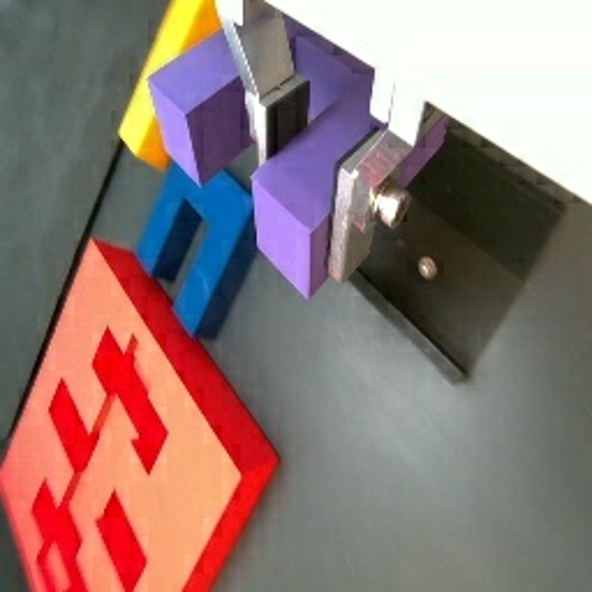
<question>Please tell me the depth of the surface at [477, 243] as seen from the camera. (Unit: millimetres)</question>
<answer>224 mm, roughly.</answer>
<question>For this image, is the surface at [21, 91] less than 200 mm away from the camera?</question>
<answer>No.</answer>
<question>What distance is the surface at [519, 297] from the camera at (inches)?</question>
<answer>Close to 8.6 in.</answer>
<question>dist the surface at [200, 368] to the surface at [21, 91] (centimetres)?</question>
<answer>About 30.2 cm apart.</answer>
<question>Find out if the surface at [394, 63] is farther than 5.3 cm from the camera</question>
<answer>Yes.</answer>
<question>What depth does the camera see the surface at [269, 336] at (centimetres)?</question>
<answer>It's 30.0 cm away.</answer>
